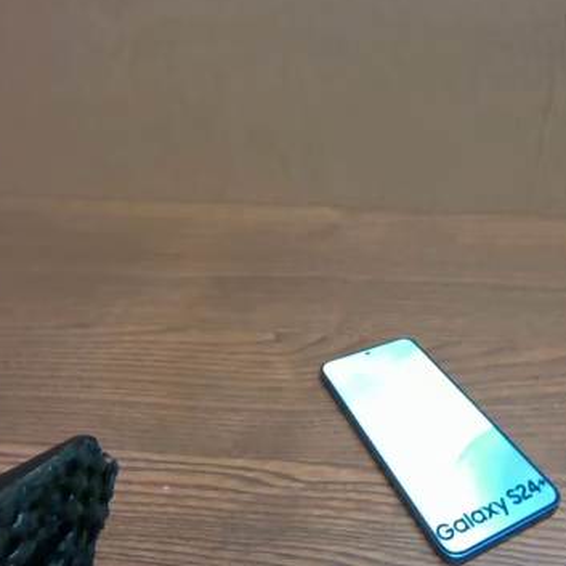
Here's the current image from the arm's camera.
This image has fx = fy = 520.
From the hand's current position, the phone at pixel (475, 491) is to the right.
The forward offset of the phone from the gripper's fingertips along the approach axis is 0.129 m.
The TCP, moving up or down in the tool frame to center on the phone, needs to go 0.152 m down.
